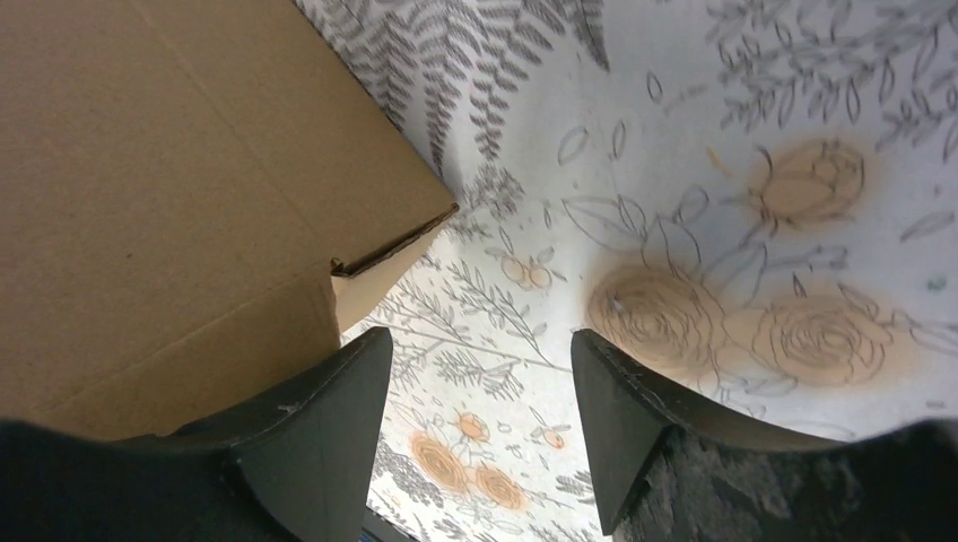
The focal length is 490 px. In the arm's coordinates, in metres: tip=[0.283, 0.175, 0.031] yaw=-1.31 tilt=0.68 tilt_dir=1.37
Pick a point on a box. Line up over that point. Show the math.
Box: at (217, 181)
Spot straight below the gripper: (528, 294)
Offset right in the picture ≈ -0.055 m
Offset up in the picture ≈ 0.050 m
Picture right, in the arm's axes = (cos(yaw), sin(yaw)) = (cos(-1.31), sin(-1.31)) = (0.258, -0.966)
Picture up, in the arm's axes = (-sin(yaw), cos(yaw)) = (0.966, 0.258)
Move = offset right × picture right + offset up × picture up = -0.055 × (0.258, -0.966) + 0.050 × (0.966, 0.258) = (0.034, 0.066) m
Goal = tip + move = (0.283, 0.175) + (0.034, 0.066) = (0.317, 0.241) m
Length of the move = √(0.034² + 0.066²) = 0.074 m
Lined up already (within 0.02 m)? 0.074 ≥ 0.02, so no
